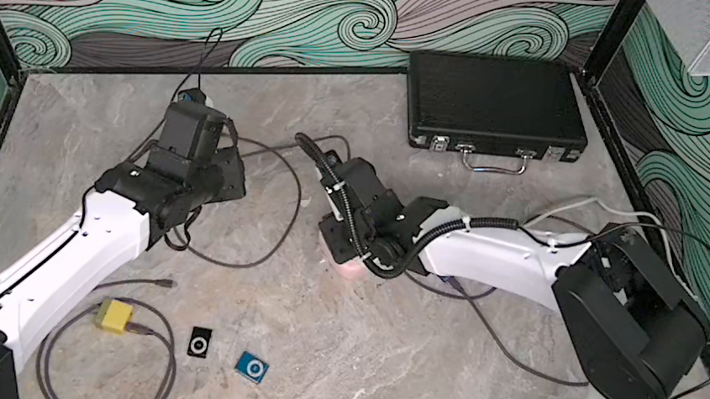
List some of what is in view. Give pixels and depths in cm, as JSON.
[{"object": "black mp3 player", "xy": [200, 338], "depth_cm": 87.5}, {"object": "blue mp3 player", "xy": [253, 366], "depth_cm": 85.2}, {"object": "yellow charger adapter", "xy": [117, 313], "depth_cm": 89.1}]
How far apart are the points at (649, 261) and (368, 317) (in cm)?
47.7
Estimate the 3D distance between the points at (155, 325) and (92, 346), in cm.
9.2
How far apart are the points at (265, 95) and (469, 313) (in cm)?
55.2
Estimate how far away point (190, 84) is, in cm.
122.1
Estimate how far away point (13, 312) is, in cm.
45.4
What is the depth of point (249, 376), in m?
0.84
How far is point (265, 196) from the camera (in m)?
1.04
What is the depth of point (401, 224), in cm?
67.5
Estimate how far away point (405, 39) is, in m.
1.23
